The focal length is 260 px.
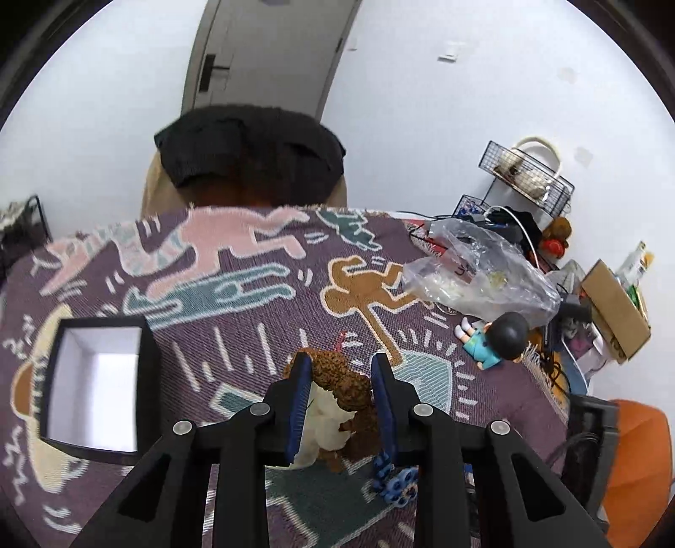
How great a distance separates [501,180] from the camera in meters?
0.577

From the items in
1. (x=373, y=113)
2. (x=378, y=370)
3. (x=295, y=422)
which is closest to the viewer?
(x=295, y=422)

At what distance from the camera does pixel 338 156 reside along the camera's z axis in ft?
2.026

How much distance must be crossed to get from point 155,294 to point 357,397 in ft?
0.878

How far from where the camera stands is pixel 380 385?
0.098 meters

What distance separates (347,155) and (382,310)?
48.99 inches

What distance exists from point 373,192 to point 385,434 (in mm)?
1268

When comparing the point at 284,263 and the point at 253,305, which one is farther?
the point at 284,263

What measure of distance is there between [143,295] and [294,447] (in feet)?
0.933

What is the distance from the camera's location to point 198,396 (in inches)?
7.70

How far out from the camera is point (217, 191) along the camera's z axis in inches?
20.37

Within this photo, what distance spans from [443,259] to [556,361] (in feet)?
1.013

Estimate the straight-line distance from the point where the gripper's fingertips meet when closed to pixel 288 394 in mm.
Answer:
45

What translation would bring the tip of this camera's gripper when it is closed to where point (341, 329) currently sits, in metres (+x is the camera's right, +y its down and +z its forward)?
(0.003, 0.008, 0.171)

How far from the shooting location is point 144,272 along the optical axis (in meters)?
0.269

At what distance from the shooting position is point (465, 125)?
2.346ft

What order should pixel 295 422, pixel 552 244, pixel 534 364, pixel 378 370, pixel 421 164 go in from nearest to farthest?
pixel 295 422, pixel 378 370, pixel 534 364, pixel 552 244, pixel 421 164

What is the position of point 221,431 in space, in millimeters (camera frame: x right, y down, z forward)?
(-39, 46, 71)

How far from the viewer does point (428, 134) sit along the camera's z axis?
33.96 inches

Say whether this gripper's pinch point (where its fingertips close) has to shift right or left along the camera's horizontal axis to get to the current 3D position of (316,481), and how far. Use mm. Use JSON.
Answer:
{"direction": "left", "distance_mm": 19}

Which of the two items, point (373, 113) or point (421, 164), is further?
point (373, 113)

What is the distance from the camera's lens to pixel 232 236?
1.185 ft

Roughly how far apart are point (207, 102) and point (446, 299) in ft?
5.030

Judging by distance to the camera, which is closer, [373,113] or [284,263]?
[284,263]

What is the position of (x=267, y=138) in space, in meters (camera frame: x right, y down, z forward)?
(-0.169, -0.364, 0.517)

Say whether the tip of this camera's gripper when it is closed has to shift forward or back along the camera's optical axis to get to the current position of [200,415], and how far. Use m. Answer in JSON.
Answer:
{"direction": "forward", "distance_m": 0.053}

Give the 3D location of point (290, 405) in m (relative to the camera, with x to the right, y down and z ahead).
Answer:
(-0.017, 0.040, 0.085)
